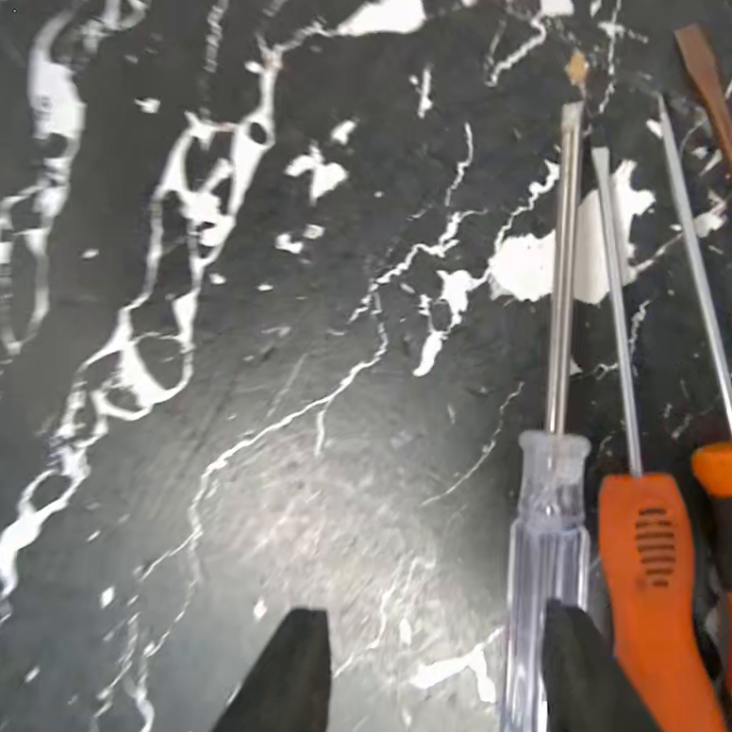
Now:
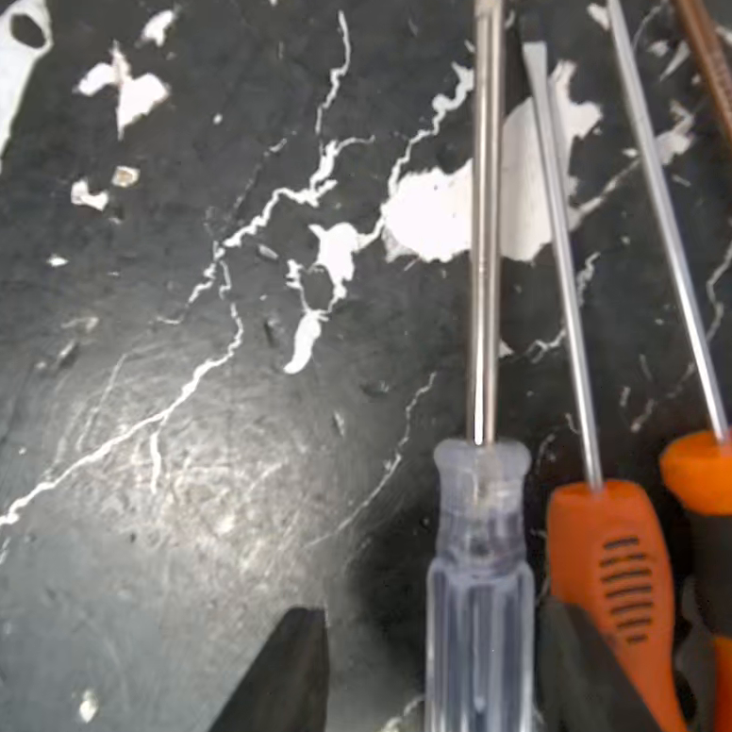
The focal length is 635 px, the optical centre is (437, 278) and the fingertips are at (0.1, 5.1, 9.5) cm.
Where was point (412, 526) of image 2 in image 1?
[502, 495]
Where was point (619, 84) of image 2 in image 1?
[667, 178]
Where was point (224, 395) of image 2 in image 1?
[370, 388]
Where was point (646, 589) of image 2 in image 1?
[669, 547]
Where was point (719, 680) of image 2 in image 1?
out of view
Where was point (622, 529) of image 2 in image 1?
[653, 502]
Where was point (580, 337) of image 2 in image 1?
[629, 361]
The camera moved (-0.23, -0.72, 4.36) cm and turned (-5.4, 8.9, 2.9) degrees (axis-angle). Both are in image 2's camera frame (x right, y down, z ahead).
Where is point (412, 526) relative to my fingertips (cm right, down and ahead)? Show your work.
Same point in image 1: (502, 495)
Lens distortion: small
Corrected for the turn = (502, 495) rotated by (5.4, -8.9, -2.9) degrees = (412, 428)
Parallax in y = 428 − 526 = -98 px
Pixels from centre = 428 − 278 = 150 px
Depth = (focal length × move down − pixels from centre × move ahead) ÷ parallax = (635 × (-0.72) − 150 × 4.36) ÷ (-98) = (-457.2 − 654) ÷ (-98) = -1111.2 ÷ (-98) = 11.3 cm
Right of the camera ≈ -0.4 cm
Down from the camera ≈ 4.1 cm
From the fingertips = (right, down, depth) − fingertips = (-0.4, 4.1, 11.3) − (0.1, 5.1, 9.5) = (-0.5, -1.0, 1.8) cm
Between the fingers? no
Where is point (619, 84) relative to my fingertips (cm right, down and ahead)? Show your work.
Same point in image 1: (667, 178)
Lens distortion: small
Corrected for the turn = (667, 178) rotated by (5.4, -8.9, -2.9) degrees = (557, 112)
Parallax in x = 557 − 619 = -62 px
Pixels from centre = 557 − 437 = 120 px
Depth = (focal length × move right − pixels from centre × move ahead) ÷ parallax = (635 × (-0.23) − 120 × 4.36) ÷ (-62) = (-146.05 − 523.2) ÷ (-62) = -669.25 ÷ (-62) = 10.8 cm
Right of the camera ≈ 3.1 cm
Down from the camera ≈ -3.1 cm
From the fingertips = (right, down, depth) − fingertips = (3.1, -3.1, 10.8) − (0.1, 5.1, 9.5) = (3.0, -8.2, 1.3) cm
Between the fingers? no
